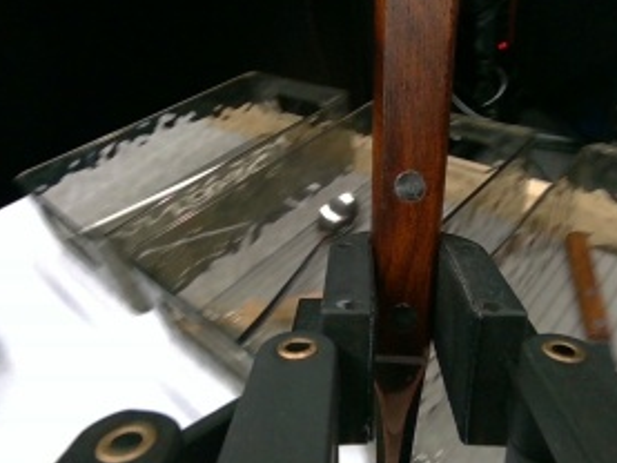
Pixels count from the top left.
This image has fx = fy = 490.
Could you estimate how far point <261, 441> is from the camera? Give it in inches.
approximately 2.0 in
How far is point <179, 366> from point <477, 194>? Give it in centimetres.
approximately 22.8 cm
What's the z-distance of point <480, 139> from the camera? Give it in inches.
approximately 14.8 in
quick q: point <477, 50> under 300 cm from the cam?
yes
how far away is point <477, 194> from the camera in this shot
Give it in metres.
approximately 0.301 m
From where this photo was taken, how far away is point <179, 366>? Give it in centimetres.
approximately 33.3 cm
